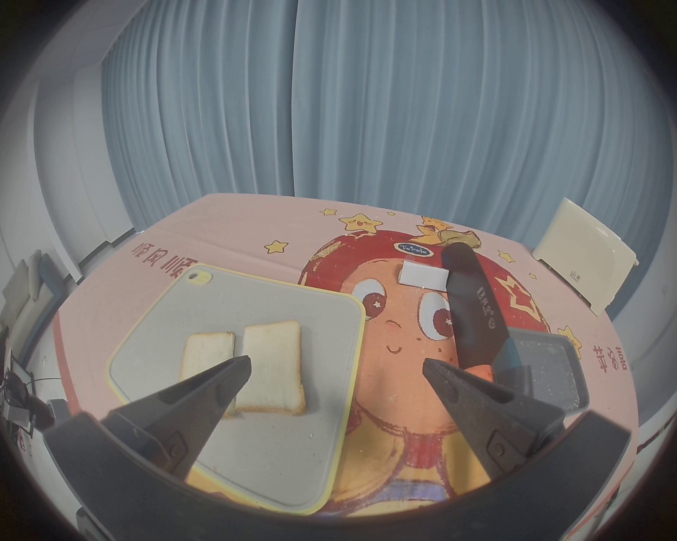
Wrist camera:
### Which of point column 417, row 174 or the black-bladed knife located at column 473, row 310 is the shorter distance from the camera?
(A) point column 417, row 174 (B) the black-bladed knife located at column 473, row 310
(B)

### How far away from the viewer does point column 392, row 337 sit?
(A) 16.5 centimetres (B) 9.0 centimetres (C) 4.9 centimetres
(A)

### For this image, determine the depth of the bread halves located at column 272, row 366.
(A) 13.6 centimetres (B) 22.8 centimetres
(A)

